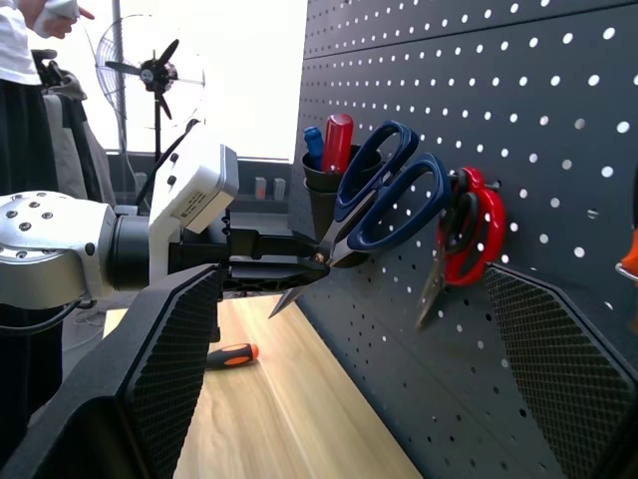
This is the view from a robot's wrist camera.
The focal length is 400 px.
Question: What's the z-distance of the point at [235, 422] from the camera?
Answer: Its depth is about 41.0 centimetres.

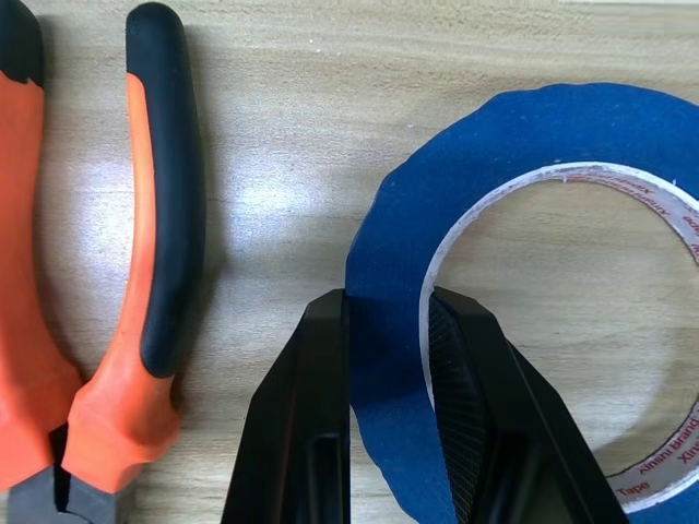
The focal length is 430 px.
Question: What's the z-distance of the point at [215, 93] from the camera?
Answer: Its depth is about 10.5 centimetres.

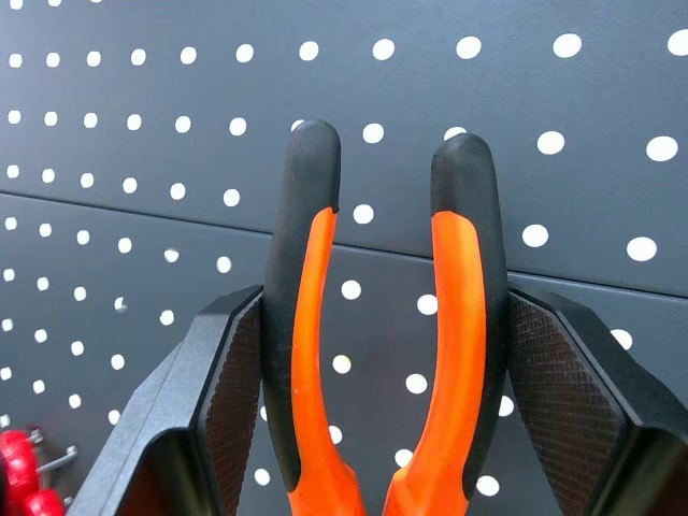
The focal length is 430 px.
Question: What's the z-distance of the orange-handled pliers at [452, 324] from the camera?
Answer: Its depth is about 8.3 centimetres.

